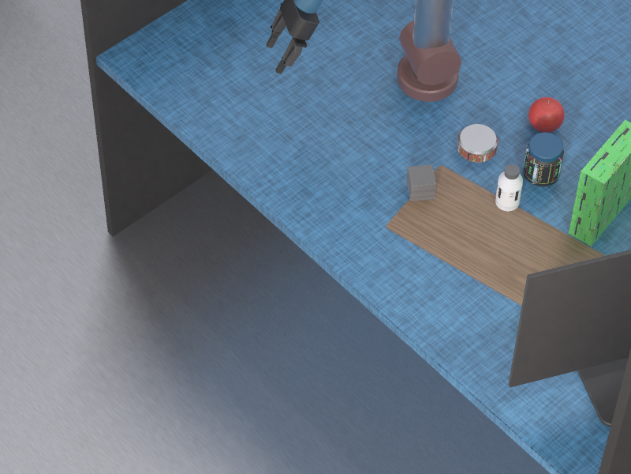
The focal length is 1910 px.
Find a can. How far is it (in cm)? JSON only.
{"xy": [477, 143], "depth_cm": 404.6}
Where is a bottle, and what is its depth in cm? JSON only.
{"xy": [509, 189], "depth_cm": 392.2}
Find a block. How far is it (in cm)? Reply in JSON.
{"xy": [421, 182], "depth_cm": 395.6}
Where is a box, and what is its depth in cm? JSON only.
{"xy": [603, 187], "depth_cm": 377.5}
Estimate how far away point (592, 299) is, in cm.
343.5
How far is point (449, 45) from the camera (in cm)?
407.8
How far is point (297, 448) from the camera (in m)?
4.38
